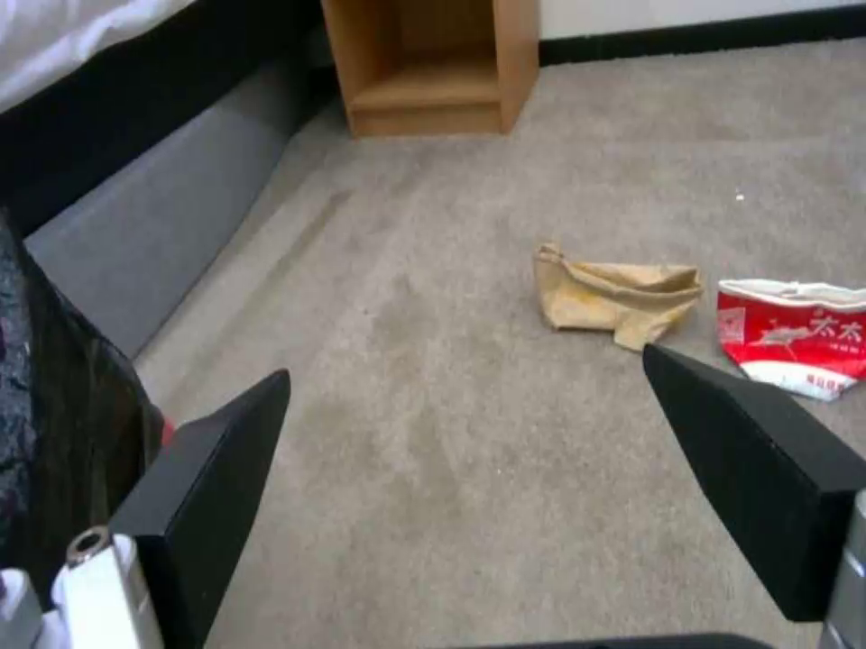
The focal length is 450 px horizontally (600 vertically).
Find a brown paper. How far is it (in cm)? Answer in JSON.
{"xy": [618, 294], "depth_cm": 52.2}
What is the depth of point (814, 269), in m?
0.534
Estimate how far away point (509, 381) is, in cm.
52.0
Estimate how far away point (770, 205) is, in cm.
62.2
